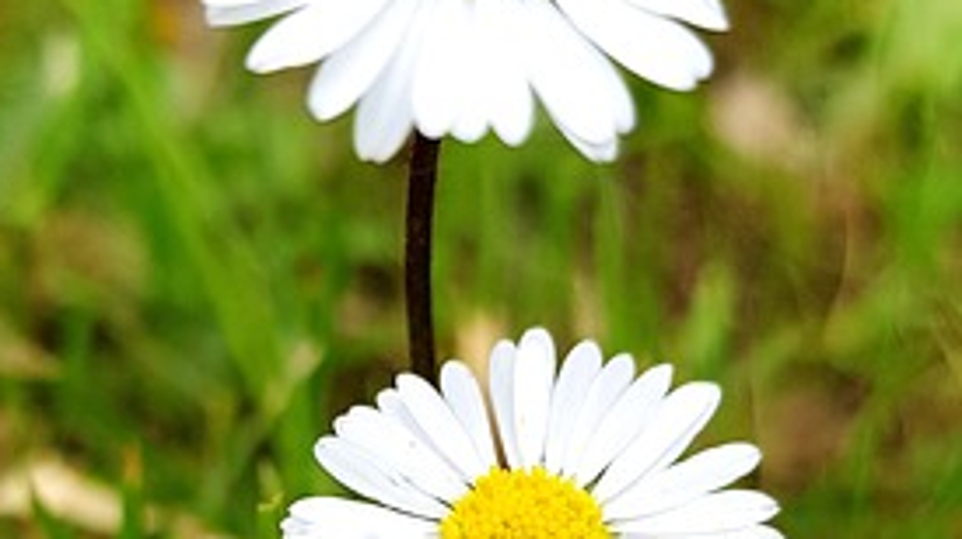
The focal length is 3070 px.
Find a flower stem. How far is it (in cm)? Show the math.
Position in the image: (421, 253)
Endpoints: (421, 134), (421, 372)
Size in pixels = 372 - 134 = 238 px
Real size ≈ 1.0 cm
Distance = focal length × real size / size in pixels = 3070 × 1.0 / 238 = 12.9 cm
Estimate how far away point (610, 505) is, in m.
0.131
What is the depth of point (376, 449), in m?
0.130
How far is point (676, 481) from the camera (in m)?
0.131
